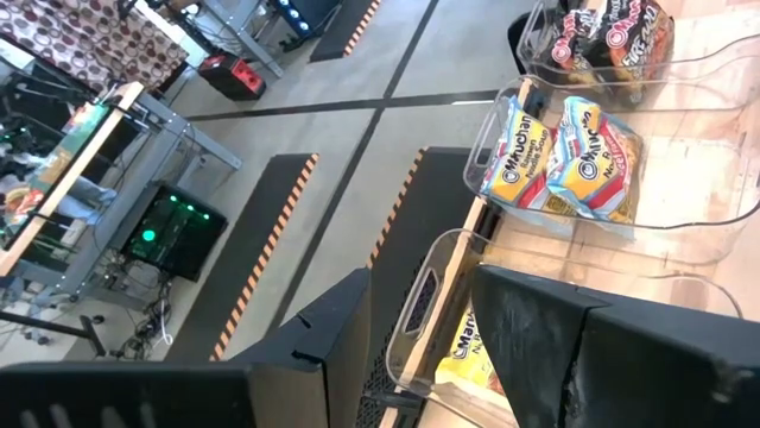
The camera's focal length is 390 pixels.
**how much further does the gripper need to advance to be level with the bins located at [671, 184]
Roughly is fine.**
Still 12 inches.

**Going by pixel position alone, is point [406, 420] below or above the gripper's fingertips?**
In the image, point [406, 420] is below the gripper's fingertips.

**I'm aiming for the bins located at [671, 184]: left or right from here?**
Looks like right.

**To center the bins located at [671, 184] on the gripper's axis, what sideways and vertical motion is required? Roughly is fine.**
Move the gripper 12 inches to the right and 2 inches down.

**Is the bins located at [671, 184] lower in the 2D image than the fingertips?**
No.

